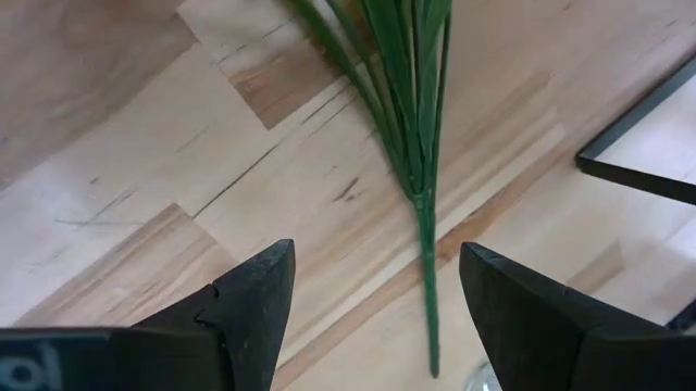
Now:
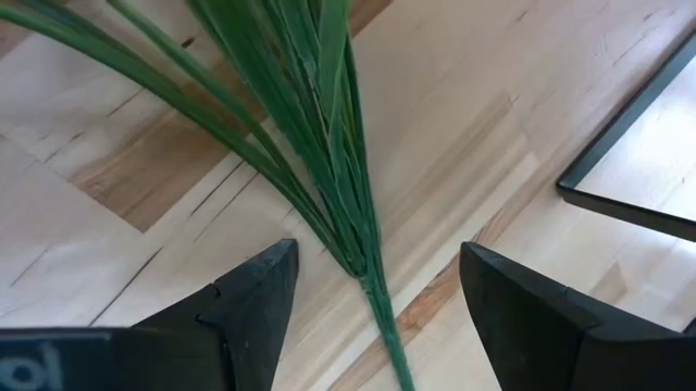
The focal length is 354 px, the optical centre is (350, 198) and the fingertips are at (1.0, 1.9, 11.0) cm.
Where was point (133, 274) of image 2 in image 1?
[255, 161]
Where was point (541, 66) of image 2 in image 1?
[577, 52]
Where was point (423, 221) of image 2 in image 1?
[467, 163]
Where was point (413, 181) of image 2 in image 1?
[465, 129]
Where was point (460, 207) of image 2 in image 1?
[497, 160]
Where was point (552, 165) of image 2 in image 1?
[575, 138]
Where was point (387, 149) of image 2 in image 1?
[454, 96]
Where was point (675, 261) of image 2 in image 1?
[667, 252]
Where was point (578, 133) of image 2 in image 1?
[599, 114]
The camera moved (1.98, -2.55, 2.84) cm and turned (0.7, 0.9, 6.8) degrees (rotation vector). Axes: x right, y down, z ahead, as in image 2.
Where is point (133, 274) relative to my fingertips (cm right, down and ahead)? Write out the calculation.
Match in image 1: (255, 161)
Lens distortion: small
Without the rotation = (255, 161) rotated by (-0.7, -0.9, -6.8) degrees = (246, 177)
Shift in x = 246 - 133 = 113 px
Pixels from centre = 246 - 350 = -104 px
Depth = (focal length * move right - pixels from centre * move ahead) / shift = (354 * 1.98 - (-104) * 2.84) / 113 = (700.92 - (-295.36)) / 113 = 996.28 / 113 = 8.8 cm
Right of the camera = (x - centre x) * depth / focal length = (133 - 350) * 8.8 / 354 = -5.4 cm
Down from the camera = (y - centre y) * depth / focal length = (274 - 198) * 8.8 / 354 = 1.9 cm
From the fingertips = (right, down, depth) - fingertips = (-5.4, 1.9, 8.8) - (1.0, 1.9, 11.0) = (-6.4, 0.0, -2.2) cm
If I closed now, would that point be between the fingertips? no
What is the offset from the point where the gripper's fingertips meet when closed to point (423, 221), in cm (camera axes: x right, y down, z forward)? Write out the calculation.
Match in image 1: (467, 163)
Lens distortion: small
Without the rotation = (467, 163) rotated by (-0.7, -0.9, -6.8) degrees = (456, 154)
Shift in y = 154 - 221 = -67 px
Pixels from centre = 154 - 198 = -44 px
Depth = (focal length * move down - pixels from centre * move ahead) / shift = (354 * (-2.55) - (-44) * 2.84) / (-67) = (-902.7 - (-124.96)) / (-67) = -777.74 / (-67) = 11.6 cm
Right of the camera = (x - centre x) * depth / focal length = (423 - 350) * 11.6 / 354 = 2.4 cm
Down from the camera = (y - centre y) * depth / focal length = (221 - 198) * 11.6 / 354 = 0.8 cm
From the fingertips = (right, down, depth) - fingertips = (2.4, 0.8, 11.6) - (1.0, 1.9, 11.0) = (1.4, -1.1, 0.6) cm
If I closed now, would that point be between the fingertips? maybe
